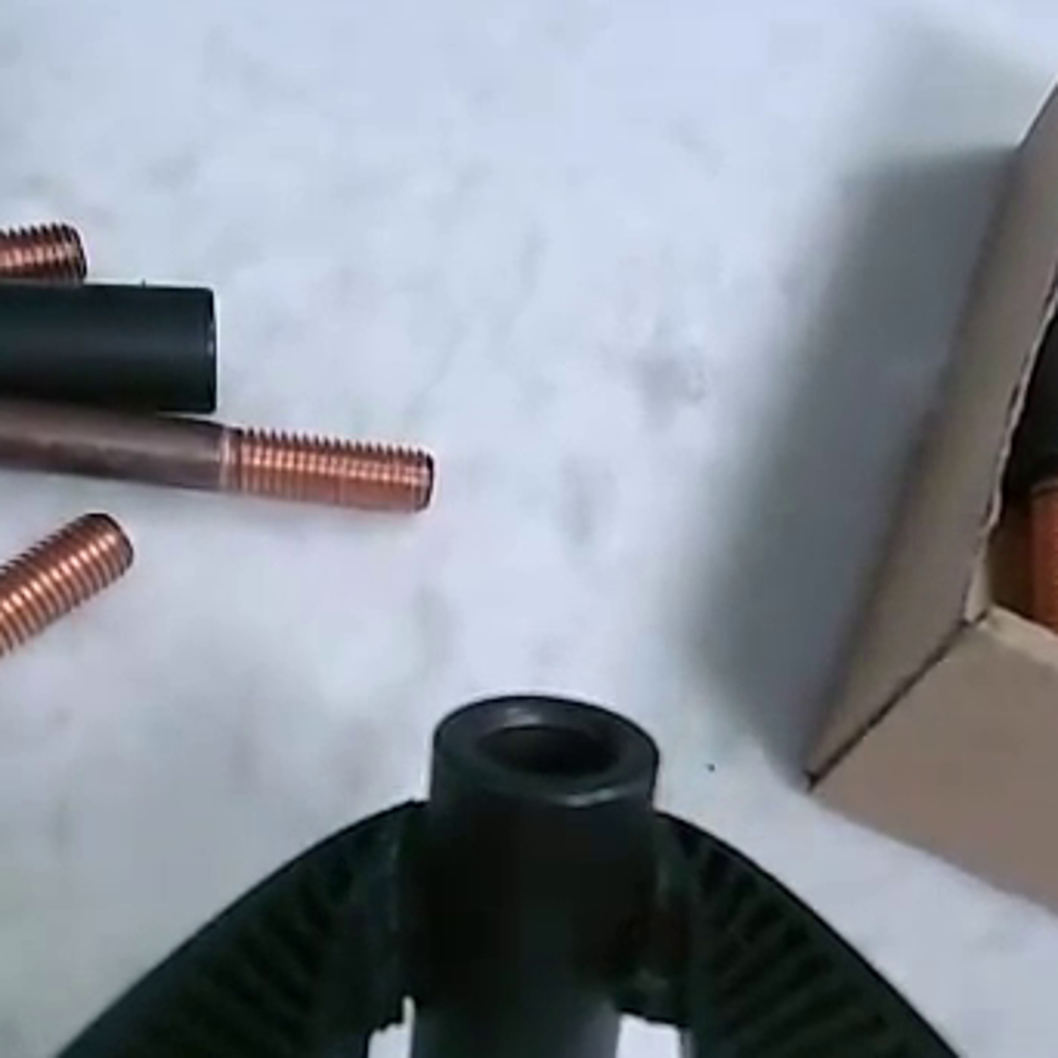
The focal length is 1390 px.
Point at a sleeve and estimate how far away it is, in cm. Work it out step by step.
Pixel: (536, 911)
Endpoints: (403, 924), (685, 924)
Apparent size = 685 - 403 = 282 px
Actual size ~ 2.5 cm
Depth = focal length * actual size / apparent size = 1390 * 2.5 / 282 = 12.3 cm
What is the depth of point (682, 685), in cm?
20.0
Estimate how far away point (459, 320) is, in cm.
22.6
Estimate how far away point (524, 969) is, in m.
0.120
